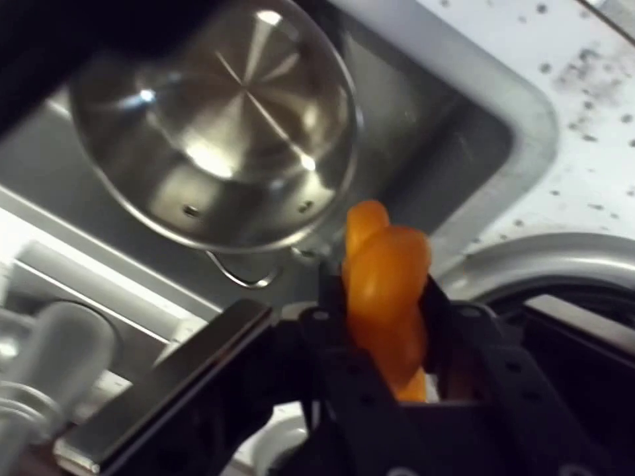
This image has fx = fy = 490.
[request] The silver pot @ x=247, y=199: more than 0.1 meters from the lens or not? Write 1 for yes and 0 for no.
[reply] 1
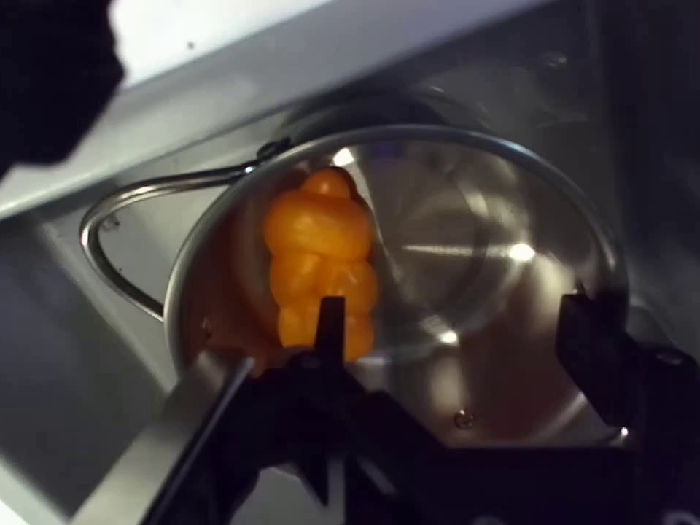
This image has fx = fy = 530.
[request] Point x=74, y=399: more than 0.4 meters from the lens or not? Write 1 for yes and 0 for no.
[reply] 0
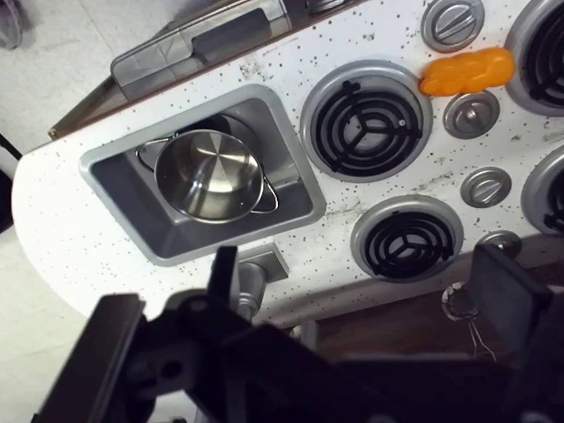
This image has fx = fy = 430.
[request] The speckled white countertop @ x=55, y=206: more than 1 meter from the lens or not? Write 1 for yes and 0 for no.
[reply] 0
